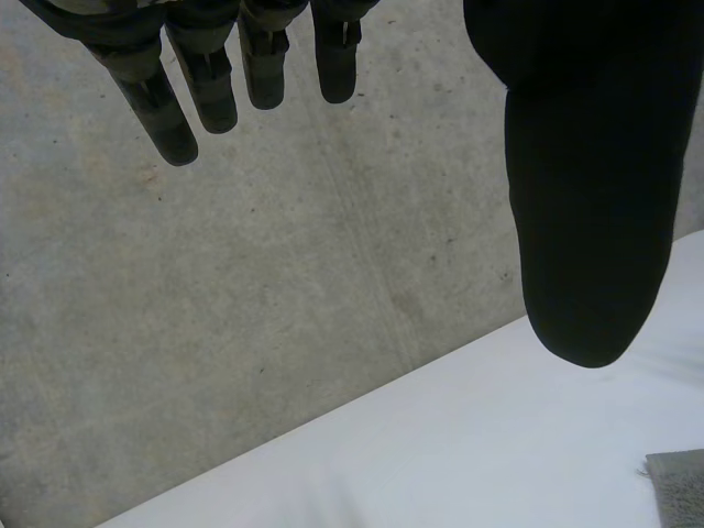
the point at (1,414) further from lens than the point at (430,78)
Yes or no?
No
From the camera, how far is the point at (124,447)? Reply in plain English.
Relative to the camera, the point at (124,447) sits at a depth of 578 millimetres.
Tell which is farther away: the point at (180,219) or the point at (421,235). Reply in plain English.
Between the point at (180,219) and the point at (421,235), the more distant from the lens is the point at (421,235).
